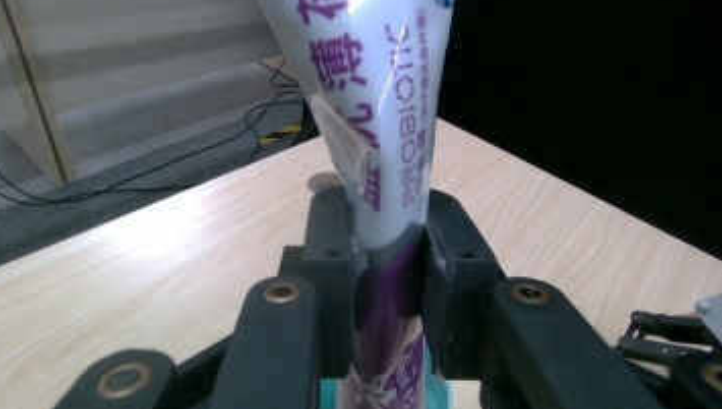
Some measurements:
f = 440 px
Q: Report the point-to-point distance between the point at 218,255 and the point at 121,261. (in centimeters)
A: roughly 8 centimetres
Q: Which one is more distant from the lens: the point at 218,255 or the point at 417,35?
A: the point at 218,255
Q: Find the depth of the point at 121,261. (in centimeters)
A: roughly 37 centimetres
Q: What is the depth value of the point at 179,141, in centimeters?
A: roughly 174 centimetres
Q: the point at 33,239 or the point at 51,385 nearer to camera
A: the point at 51,385
